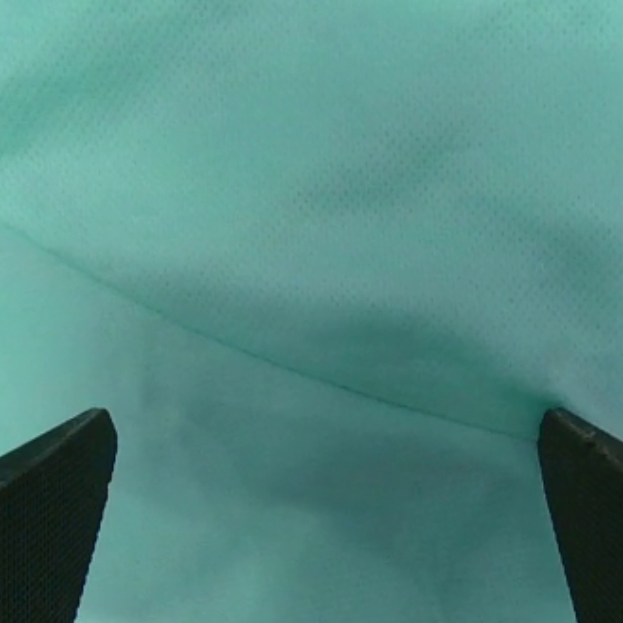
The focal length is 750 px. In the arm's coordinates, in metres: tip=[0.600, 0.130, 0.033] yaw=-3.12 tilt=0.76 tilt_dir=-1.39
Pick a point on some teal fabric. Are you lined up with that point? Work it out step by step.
Teal fabric: pixel (237, 158)
Spot straight below the gripper: (335, 408)
Gap right in the image ≈ -0.020 m
Gap up in the image ≈ 0.053 m
Image right, in the arm's axes = (cos(yaw), sin(yaw)) = (cos(-3.12), sin(-3.12)) = (-1.000, -0.022)
Image up, in the arm's axes = (-sin(yaw), cos(yaw)) = (0.022, -1.000)
Move = gap right × image right + gap up × image up = -0.020 × (-1.000, -0.022) + 0.053 × (0.022, -1.000) = (0.021, -0.053) m
Target = tip + move = (0.600, 0.130) + (0.021, -0.053) = (0.621, 0.077) m
Length of the move = √(0.021² + (-0.053)²) = 0.057 m
Lined up (within 0.02 m)? 0.057 ≥ 0.02, so no
